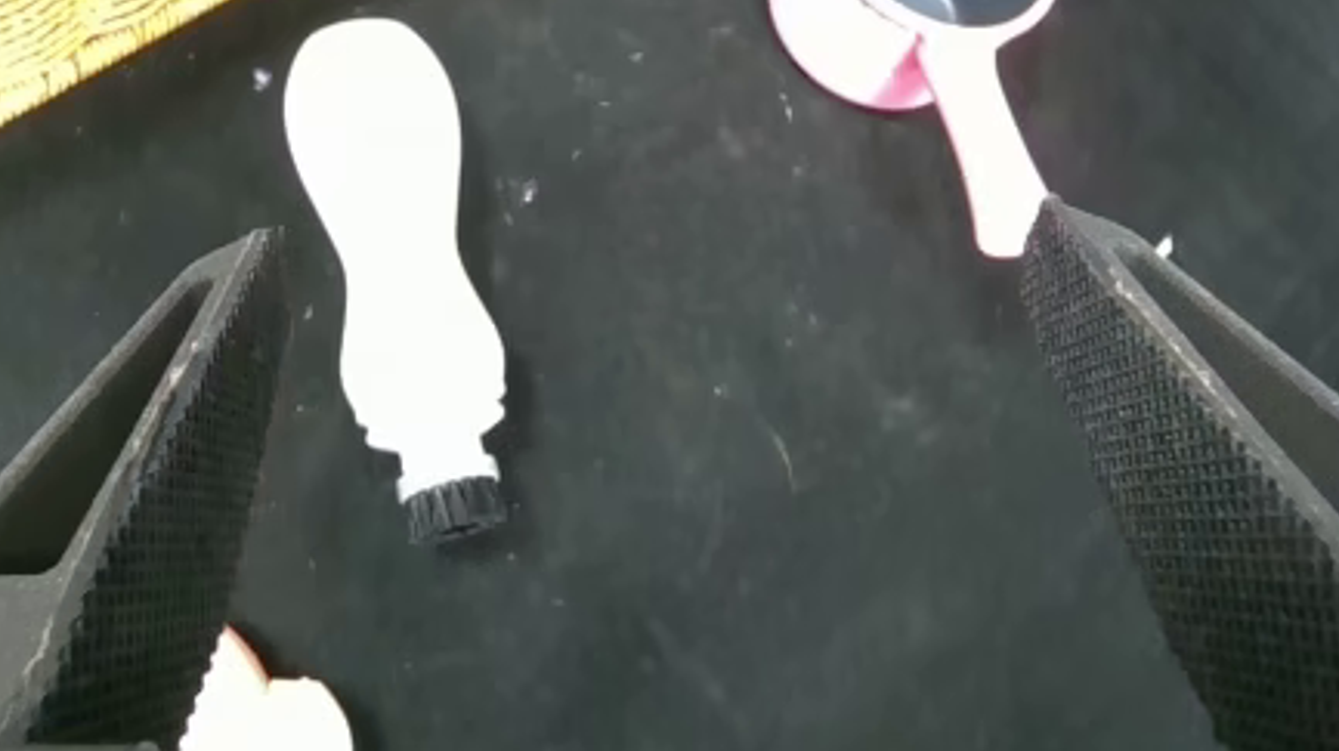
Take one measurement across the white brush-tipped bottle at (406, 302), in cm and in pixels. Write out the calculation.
True size ≈ 14.6 cm
Edges: (354, 23), (450, 537)
Size in pixels = √((450 - 354)² + (537 - 23)²) = 523 px
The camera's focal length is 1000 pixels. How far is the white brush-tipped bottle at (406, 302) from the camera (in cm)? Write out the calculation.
Depth = focal length · true size / size in pixels = 1000 · 14.6 / 523 = 27.9 cm
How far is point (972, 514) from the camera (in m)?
0.307
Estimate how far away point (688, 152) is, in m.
0.334
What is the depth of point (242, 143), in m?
0.305
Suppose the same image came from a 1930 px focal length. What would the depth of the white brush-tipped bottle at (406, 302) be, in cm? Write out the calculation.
Depth = focal length · true size / size in pixels = 1930 · 14.6 / 523 = 53.9 cm
